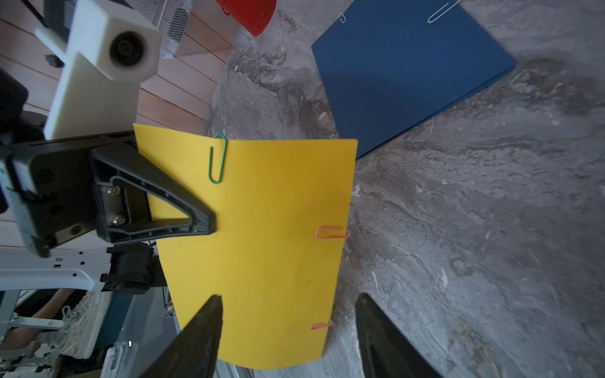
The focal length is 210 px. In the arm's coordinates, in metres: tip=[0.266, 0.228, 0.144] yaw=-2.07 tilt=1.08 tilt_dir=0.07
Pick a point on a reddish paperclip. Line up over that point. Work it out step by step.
Reddish paperclip: at (322, 227)
Spot straight below the gripper: (401, 292)
Offset right in the picture ~ 0.001 m
Offset up in the picture ~ 0.037 m
Picture right, in the arm's axes = (cos(yaw), sin(yaw)) = (cos(-2.07), sin(-2.07)) = (-0.479, -0.878)
Picture up, in the arm's axes = (-sin(yaw), cos(yaw)) = (0.878, -0.479)
Move = offset right * picture right + offset up * picture up = 0.001 * (-0.479, -0.878) + 0.037 * (0.878, -0.479) = (0.032, -0.019) m
New position = tip + move = (0.266, 0.228) + (0.032, -0.019) = (0.298, 0.209) m
Distance to move = sqrt(0.032**2 + (-0.019)**2) = 0.037 m
Lined up before the move (within 0.02 m)? 0.037 >= 0.02, so no
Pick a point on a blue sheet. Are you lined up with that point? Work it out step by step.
Blue sheet: at (400, 66)
Spot straight below the gripper: (401, 292)
Offset right in the picture ~ 0.038 m
Offset up in the picture ~ 0.213 m
Picture right, in the arm's axes = (cos(yaw), sin(yaw)) = (cos(-2.07), sin(-2.07)) = (-0.479, -0.878)
Picture up, in the arm's axes = (-sin(yaw), cos(yaw)) = (0.878, -0.479)
Move = offset right * picture right + offset up * picture up = 0.038 * (-0.479, -0.878) + 0.213 * (0.878, -0.479) = (0.169, -0.135) m
New position = tip + move = (0.266, 0.228) + (0.169, -0.135) = (0.435, 0.093) m
Distance to move = sqrt(0.169**2 + (-0.135)**2) = 0.216 m
Lined up (within 0.02 m)? 0.216 >= 0.02, so no
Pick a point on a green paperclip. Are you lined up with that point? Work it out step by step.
Green paperclip: at (223, 166)
Spot straight below the gripper: (401, 292)
Offset right in the picture ~ -0.019 m
Offset up in the picture ~ 0.062 m
Picture right, in the arm's axes = (cos(yaw), sin(yaw)) = (cos(-2.07), sin(-2.07)) = (-0.479, -0.878)
Picture up, in the arm's axes = (-sin(yaw), cos(yaw)) = (0.878, -0.479)
Move = offset right * picture right + offset up * picture up = -0.019 * (-0.479, -0.878) + 0.062 * (0.878, -0.479) = (0.064, -0.013) m
New position = tip + move = (0.266, 0.228) + (0.064, -0.013) = (0.330, 0.215) m
Distance to move = sqrt(0.064**2 + (-0.013)**2) = 0.065 m
Lined up (within 0.02 m)? 0.065 >= 0.02, so no
